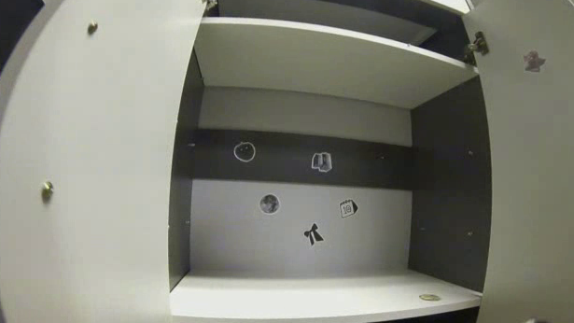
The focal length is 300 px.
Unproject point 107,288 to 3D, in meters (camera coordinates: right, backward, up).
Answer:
(-0.121, -0.154, -0.088)

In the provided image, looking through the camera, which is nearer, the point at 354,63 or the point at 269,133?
the point at 354,63

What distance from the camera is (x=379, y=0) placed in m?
0.51

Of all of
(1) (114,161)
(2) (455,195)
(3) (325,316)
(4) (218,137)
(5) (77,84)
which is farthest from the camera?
(4) (218,137)

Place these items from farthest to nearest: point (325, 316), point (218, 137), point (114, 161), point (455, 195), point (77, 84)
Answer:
point (218, 137) → point (455, 195) → point (325, 316) → point (114, 161) → point (77, 84)

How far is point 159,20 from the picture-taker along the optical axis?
22.8 centimetres

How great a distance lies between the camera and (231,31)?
430 millimetres

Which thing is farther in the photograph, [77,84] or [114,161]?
[114,161]

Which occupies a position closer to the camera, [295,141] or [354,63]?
[354,63]

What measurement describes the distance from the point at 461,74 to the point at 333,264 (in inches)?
20.24

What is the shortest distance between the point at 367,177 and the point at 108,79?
1.861 ft

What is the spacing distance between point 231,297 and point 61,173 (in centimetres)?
33.8

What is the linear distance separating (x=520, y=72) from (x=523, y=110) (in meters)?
0.07

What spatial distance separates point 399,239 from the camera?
2.043 feet

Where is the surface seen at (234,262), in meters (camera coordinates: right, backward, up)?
(-0.109, -0.570, -0.232)

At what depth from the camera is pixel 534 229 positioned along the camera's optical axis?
0.29 metres

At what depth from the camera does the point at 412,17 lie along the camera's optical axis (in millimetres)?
545

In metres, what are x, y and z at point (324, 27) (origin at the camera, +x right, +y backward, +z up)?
(0.055, -0.429, 0.244)

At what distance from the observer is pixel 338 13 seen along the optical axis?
581 millimetres

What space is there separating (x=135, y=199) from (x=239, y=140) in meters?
0.41

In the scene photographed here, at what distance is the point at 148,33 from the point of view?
21.4cm

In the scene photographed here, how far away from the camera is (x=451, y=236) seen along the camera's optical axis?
48.0 centimetres

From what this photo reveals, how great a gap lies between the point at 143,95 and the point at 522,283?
0.50 m
